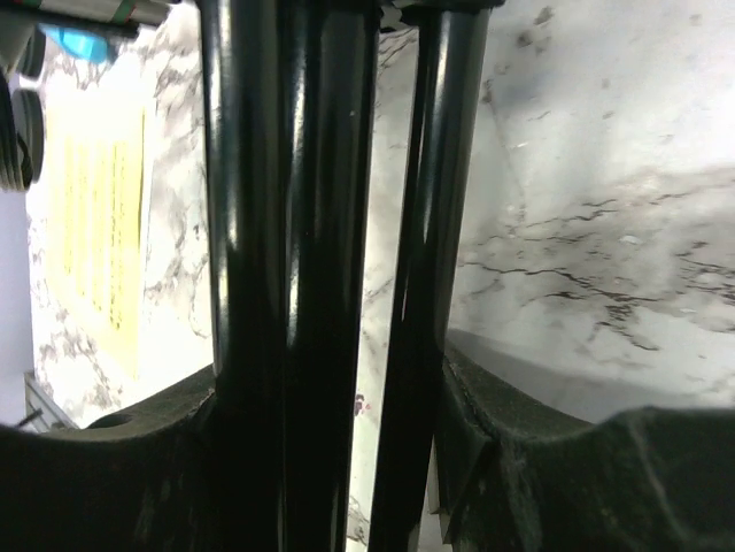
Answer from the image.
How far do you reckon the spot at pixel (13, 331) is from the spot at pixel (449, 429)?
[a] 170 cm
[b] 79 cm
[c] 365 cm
[b]
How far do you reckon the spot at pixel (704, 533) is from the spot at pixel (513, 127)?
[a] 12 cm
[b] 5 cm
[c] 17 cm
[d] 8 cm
[a]
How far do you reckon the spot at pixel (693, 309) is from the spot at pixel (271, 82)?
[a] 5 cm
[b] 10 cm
[b]
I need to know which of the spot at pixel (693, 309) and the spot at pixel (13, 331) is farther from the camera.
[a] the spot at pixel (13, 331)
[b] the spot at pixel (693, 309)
[a]
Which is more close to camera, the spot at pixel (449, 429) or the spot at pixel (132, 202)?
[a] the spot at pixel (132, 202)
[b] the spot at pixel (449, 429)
[b]
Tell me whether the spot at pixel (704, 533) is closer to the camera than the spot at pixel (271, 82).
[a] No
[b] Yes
[b]
